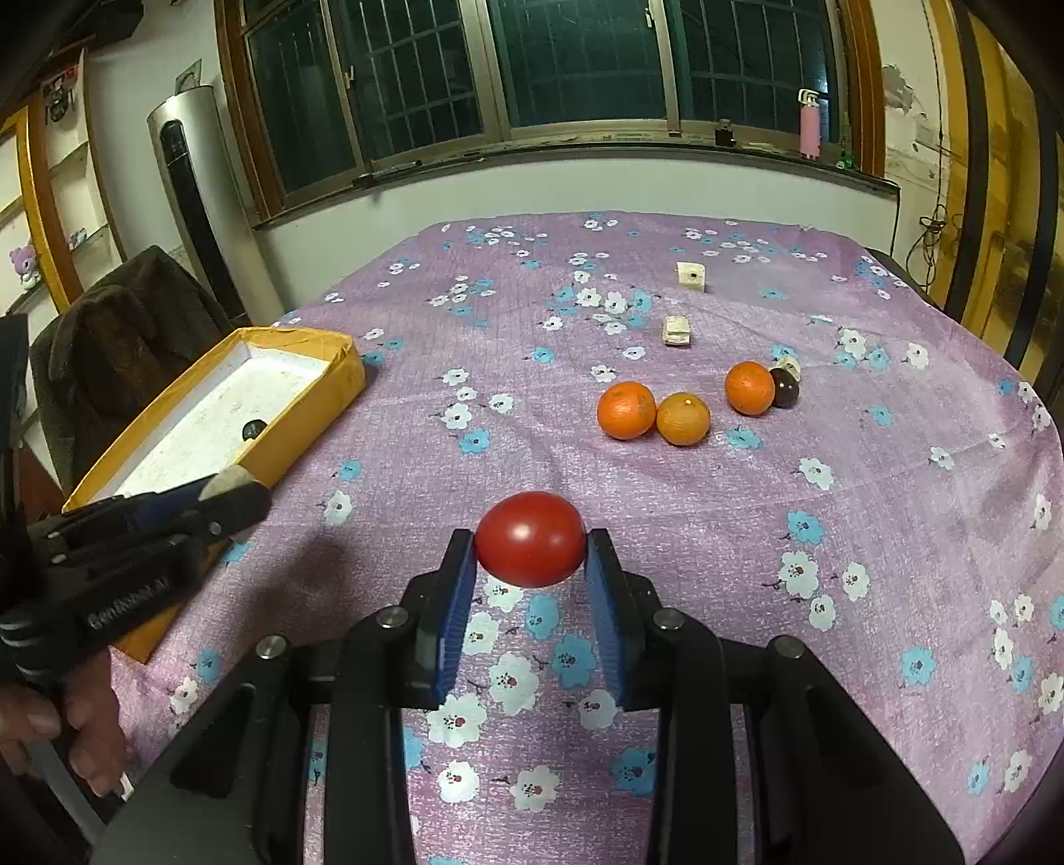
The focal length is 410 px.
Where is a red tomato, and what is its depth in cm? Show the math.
Position in the image: (530, 541)
Edge pixels: (475, 539), (585, 539)
Size in the image = 585 - 475 = 110 px
Actual size ≈ 3.0 cm
Distance = focal length · actual size / size in the image = 410 · 3.0 / 110 = 11.2 cm
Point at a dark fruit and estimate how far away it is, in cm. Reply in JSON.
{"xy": [785, 398], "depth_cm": 22.1}
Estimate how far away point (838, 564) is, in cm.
14.7
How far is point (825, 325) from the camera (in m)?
0.26
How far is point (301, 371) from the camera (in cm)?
35.0
